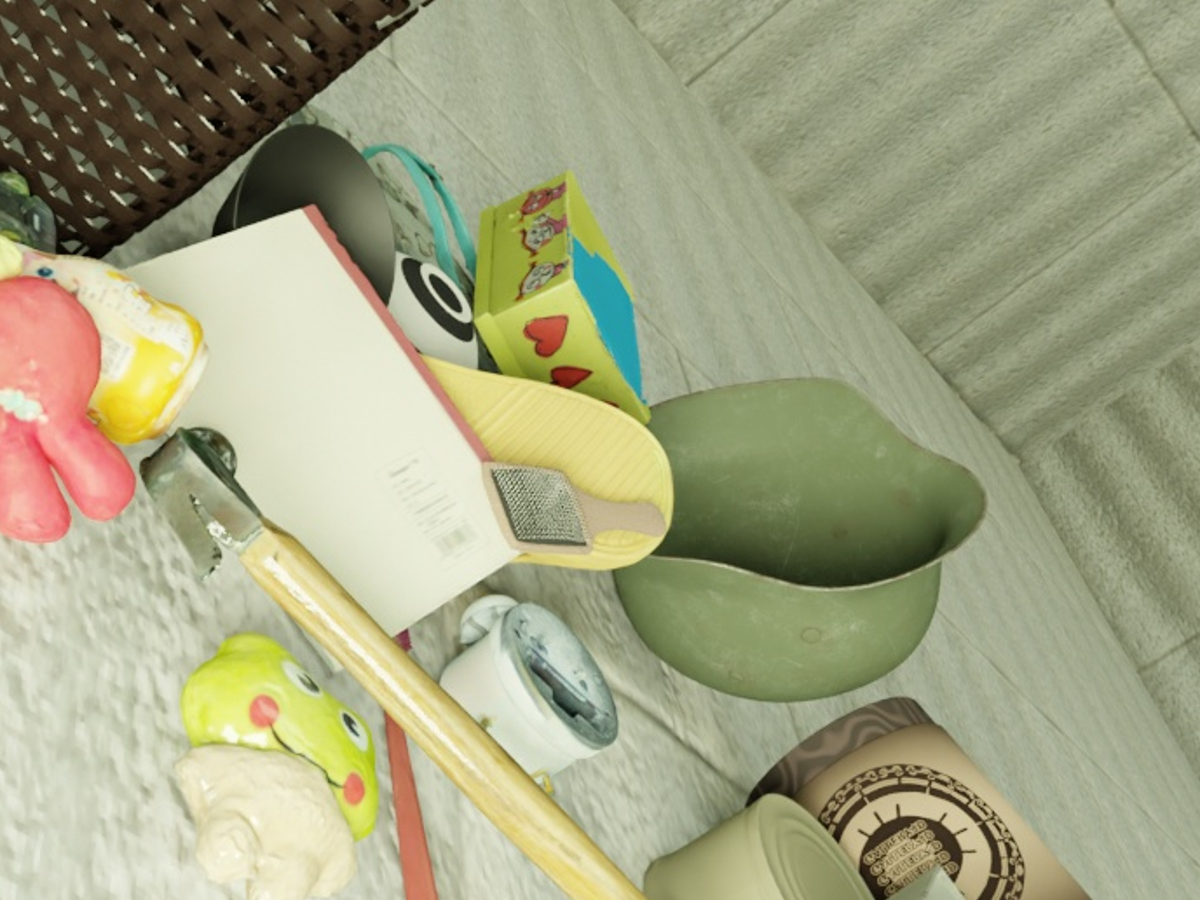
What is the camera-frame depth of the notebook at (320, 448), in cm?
76.1
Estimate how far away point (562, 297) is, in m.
1.059
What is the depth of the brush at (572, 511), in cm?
82.9
